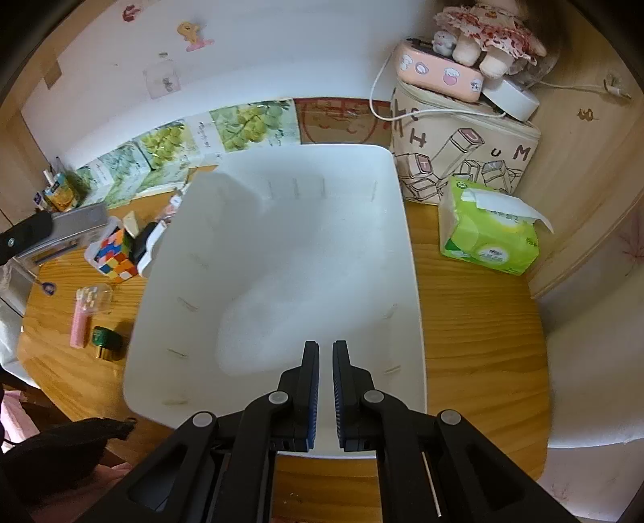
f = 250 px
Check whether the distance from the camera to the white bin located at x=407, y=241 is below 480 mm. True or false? True
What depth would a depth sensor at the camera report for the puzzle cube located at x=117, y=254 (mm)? ~258 mm
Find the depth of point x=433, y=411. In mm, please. ~216 mm
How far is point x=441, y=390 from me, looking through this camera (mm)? ~225 mm
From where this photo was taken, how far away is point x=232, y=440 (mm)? ~62 mm
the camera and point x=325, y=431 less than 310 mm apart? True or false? True
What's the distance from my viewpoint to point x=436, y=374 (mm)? ~234 mm
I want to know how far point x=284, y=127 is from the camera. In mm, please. ~376 mm
